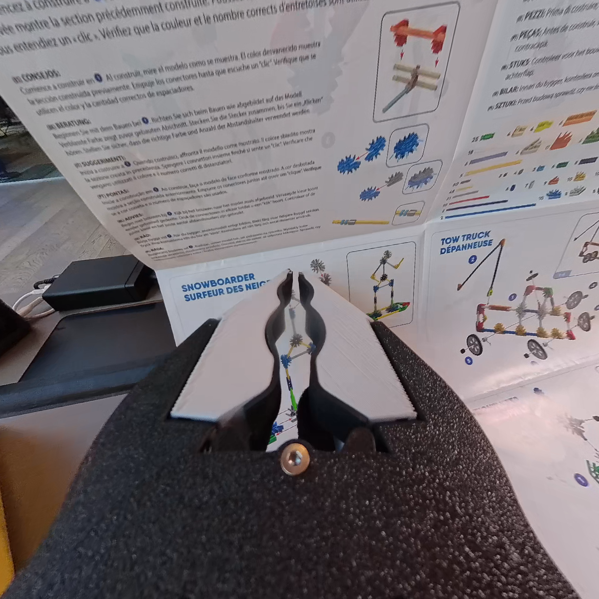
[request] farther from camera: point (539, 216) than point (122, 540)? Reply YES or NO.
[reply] YES
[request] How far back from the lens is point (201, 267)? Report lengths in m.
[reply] 0.162 m
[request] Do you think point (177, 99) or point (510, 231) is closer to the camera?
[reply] point (177, 99)
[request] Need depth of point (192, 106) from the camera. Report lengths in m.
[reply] 0.100 m
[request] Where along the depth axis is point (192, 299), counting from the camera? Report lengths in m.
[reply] 0.170 m
